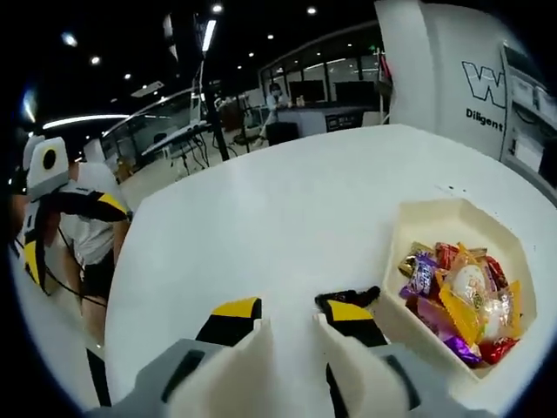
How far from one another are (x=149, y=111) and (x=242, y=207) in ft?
17.628

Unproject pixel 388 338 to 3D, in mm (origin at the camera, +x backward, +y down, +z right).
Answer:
(-105, 95, 78)

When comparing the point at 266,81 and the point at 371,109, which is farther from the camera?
the point at 266,81

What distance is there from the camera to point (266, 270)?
0.178 metres

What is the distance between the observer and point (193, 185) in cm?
39.8

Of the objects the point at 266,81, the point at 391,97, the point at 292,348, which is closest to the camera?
the point at 292,348

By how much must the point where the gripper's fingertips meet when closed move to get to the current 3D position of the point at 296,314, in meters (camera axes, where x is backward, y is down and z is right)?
(-0.008, 0.025, -0.005)

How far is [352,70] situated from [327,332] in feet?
13.021

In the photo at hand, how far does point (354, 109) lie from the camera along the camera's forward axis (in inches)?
72.34

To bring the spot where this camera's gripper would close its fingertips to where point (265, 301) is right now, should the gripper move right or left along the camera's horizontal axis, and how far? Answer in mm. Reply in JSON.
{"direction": "left", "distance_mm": 31}

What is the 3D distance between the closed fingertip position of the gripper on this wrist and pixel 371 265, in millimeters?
78

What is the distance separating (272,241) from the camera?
21.1cm

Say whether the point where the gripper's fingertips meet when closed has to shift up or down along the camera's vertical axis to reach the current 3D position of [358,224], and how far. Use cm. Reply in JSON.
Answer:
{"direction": "up", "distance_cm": 4.7}

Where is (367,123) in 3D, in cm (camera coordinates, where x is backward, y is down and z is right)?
(-197.2, -120.1, 101.1)

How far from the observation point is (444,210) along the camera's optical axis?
17.2 centimetres

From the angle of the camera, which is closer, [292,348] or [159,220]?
[292,348]

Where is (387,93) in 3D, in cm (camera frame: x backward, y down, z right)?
(-169.6, -157.6, 126.4)

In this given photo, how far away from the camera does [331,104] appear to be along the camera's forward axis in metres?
2.115

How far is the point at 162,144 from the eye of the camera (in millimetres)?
500

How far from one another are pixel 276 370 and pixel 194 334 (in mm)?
79

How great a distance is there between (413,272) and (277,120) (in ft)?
9.512

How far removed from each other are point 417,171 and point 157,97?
5494mm

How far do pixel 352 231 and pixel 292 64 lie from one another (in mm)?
5219

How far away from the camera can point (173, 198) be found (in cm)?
36.3

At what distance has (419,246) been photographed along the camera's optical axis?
0.495ft

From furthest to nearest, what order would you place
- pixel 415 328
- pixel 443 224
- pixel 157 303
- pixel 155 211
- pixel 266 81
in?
1. pixel 266 81
2. pixel 155 211
3. pixel 443 224
4. pixel 157 303
5. pixel 415 328

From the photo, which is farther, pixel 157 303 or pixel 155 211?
pixel 155 211
